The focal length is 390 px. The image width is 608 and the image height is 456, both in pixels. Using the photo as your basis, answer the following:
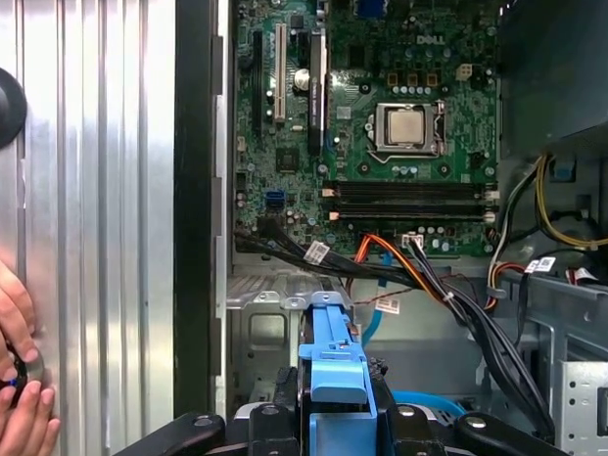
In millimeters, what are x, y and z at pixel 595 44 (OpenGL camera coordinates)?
(190, 119, -250)

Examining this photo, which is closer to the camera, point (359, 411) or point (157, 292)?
point (359, 411)

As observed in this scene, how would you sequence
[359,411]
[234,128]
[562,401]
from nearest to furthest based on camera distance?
[359,411] → [562,401] → [234,128]

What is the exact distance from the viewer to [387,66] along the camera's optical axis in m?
0.36

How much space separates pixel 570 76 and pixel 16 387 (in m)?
0.52

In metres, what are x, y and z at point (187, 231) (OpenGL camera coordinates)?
(-0.061, -0.002, -0.203)

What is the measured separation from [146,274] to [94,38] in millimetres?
235

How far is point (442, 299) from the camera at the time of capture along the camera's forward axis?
12.11 inches

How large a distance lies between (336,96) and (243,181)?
117mm

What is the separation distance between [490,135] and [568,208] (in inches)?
4.22

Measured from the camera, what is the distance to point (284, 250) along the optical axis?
307mm

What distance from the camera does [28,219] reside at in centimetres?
37.7

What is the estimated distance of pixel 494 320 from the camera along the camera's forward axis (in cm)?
32.5

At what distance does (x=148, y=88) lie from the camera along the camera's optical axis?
376 mm

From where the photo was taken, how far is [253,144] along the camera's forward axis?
1.173 feet

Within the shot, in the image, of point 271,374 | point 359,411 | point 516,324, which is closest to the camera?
point 359,411

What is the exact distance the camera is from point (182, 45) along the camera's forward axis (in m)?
0.20

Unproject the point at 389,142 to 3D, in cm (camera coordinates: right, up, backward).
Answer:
(7.8, 7.8, -35.6)

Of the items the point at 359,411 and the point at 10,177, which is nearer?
the point at 359,411

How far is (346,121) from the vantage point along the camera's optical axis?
0.36 metres

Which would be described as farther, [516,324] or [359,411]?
[516,324]

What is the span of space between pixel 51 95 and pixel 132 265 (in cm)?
18.3

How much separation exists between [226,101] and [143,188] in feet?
0.67
